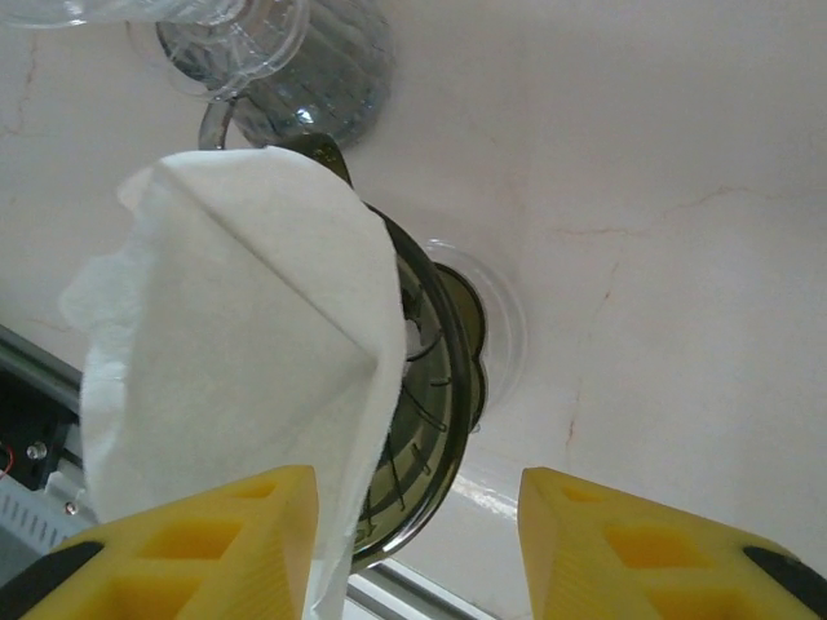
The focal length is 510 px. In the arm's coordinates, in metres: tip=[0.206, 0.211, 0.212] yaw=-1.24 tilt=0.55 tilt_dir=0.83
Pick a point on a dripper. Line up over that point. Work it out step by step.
Dripper: at (446, 389)
Going straight down, the gripper lands at: (454, 449)
Error right in the picture ≈ -0.002 m
Error up in the picture ≈ 0.015 m
Picture right, in the arm's axes = (cos(yaw), sin(yaw)) = (cos(-1.24), sin(-1.24)) = (0.325, -0.946)
Picture up, in the arm's axes = (-sin(yaw), cos(yaw)) = (0.946, 0.325)
Move = error right × picture right + error up × picture up = -0.002 × (0.325, -0.946) + 0.015 × (0.946, 0.325) = (0.014, 0.007) m
Target = tip + move = (0.206, 0.211) + (0.014, 0.007) = (0.220, 0.218) m
Distance to move = √(0.014² + 0.007²) = 0.016 m
Lined up before the move (within 0.02 m)? 0.016 < 0.02, so yes
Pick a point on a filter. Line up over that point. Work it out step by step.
Filter: at (234, 363)
Going straight down, the gripper lands at: (454, 449)
Error right in the picture ≈ -0.059 m
Error up in the picture ≈ 0.020 m
Picture right, in the arm's axes = (cos(yaw), sin(yaw)) = (cos(-1.24), sin(-1.24)) = (0.325, -0.946)
Picture up, in the arm's axes = (-sin(yaw), cos(yaw)) = (0.946, 0.325)
Move = error right × picture right + error up × picture up = -0.059 × (0.325, -0.946) + 0.020 × (0.946, 0.325) = (0.000, 0.062) m
Target = tip + move = (0.206, 0.211) + (0.000, 0.062) = (0.206, 0.273) m
Distance to move = √(0.000² + 0.062²) = 0.062 m
Lined up before the move (within 0.02 m)? 0.062 ≥ 0.02, so no
